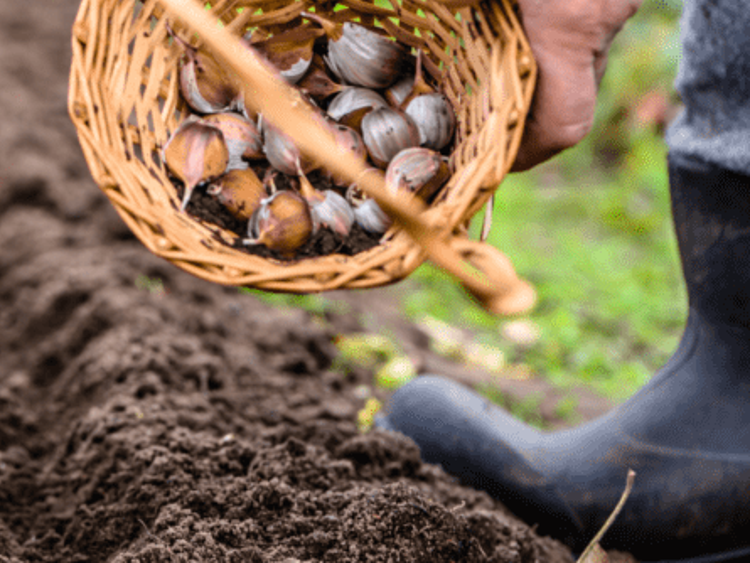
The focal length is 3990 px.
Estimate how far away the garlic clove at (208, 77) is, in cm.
216.9
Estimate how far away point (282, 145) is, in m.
2.148
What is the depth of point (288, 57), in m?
2.185
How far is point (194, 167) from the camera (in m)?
2.147
